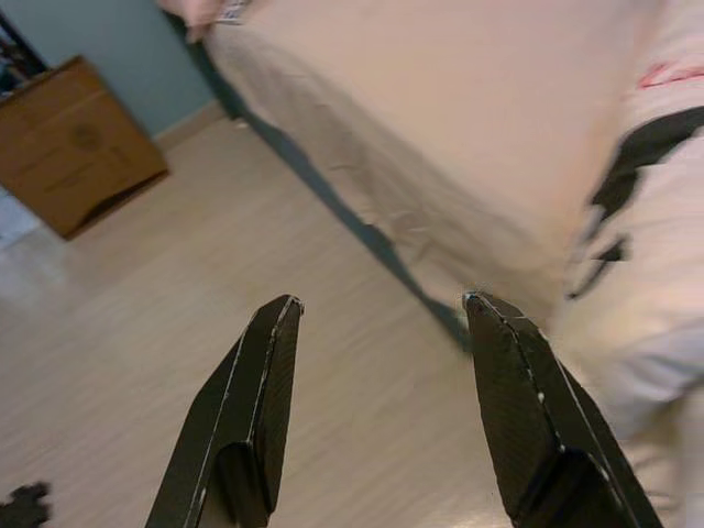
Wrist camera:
How far back from the surface at (506, 455) is the surface at (628, 397) along the optical axis in inches?
4.9 inches
Compared with the surface at (652, 367), is the surface at (591, 275) closer to the camera? Answer yes or no.
no
I'm checking: the surface at (595, 228) further than 7.6 inches from the camera? Answer yes or no.
yes
